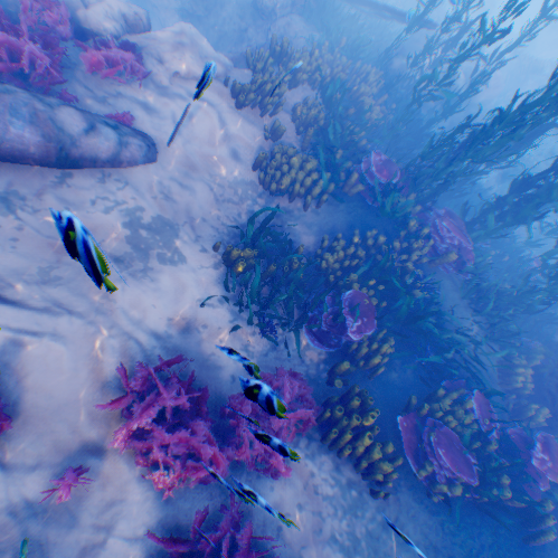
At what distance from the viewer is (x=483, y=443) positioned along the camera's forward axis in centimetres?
683

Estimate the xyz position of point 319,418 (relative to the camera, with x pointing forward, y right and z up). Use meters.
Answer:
(6.18, 0.67, -2.39)

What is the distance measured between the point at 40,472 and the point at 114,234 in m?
3.61

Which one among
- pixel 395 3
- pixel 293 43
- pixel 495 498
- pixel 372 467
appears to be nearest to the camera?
pixel 372 467

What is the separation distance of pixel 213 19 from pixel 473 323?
1587 cm

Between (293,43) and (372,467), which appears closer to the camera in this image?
(372,467)

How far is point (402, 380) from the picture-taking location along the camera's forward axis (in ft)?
24.8

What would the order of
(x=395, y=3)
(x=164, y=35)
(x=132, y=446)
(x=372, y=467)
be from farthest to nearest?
(x=395, y=3)
(x=164, y=35)
(x=372, y=467)
(x=132, y=446)

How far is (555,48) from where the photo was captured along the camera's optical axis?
30091mm

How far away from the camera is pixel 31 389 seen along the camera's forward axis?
446 centimetres

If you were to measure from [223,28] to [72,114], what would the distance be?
12.1 metres

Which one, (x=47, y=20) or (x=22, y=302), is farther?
(x=47, y=20)

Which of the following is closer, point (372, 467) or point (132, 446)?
point (132, 446)

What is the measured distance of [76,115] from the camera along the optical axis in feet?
19.6

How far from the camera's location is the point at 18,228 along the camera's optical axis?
520 centimetres

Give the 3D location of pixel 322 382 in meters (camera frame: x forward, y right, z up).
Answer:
(6.89, 0.81, -1.98)

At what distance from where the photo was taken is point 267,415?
577 cm

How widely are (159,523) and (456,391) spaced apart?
579cm

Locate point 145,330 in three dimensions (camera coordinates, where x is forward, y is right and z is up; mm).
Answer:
(5577, -2129, -819)

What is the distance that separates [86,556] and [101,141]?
615 centimetres

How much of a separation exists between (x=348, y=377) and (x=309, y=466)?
6.40ft

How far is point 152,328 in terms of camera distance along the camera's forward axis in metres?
5.66

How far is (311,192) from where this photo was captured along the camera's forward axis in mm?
8402
